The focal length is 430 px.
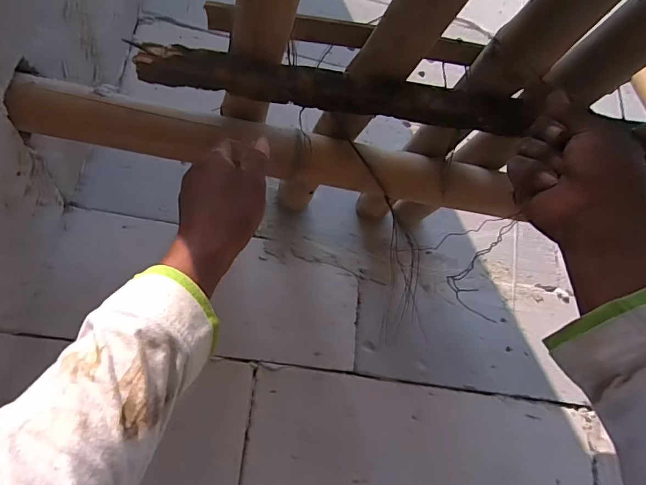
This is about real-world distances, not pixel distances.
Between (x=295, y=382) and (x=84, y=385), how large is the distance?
0.516 metres

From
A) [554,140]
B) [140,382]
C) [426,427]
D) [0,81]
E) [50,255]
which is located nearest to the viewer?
[140,382]

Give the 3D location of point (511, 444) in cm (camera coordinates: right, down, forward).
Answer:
(32.1, 34.3, 76.4)

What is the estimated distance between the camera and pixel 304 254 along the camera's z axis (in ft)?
2.468

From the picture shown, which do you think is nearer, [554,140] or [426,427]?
[554,140]

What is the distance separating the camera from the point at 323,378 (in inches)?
27.79

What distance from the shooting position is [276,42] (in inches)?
15.19

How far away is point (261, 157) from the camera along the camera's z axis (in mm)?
359

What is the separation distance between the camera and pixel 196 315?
25.8cm

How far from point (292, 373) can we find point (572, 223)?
50.7cm

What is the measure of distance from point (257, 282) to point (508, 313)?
0.468m

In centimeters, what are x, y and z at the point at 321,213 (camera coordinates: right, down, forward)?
(-0.4, -5.2, 77.2)

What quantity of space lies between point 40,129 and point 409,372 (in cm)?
64.3

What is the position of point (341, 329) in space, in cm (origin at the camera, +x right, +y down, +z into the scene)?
(3.0, 14.7, 73.7)

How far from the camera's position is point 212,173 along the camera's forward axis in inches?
12.71

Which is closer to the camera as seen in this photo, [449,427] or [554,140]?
[554,140]

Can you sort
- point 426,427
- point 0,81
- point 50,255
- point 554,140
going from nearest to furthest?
point 554,140 → point 0,81 → point 50,255 → point 426,427

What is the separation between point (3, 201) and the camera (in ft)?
1.492

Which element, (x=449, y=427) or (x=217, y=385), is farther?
(x=449, y=427)

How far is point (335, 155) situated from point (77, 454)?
0.394 meters

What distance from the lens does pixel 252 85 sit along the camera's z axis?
39.7 centimetres

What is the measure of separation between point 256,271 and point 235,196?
1.386ft

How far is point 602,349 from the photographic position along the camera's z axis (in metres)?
0.253
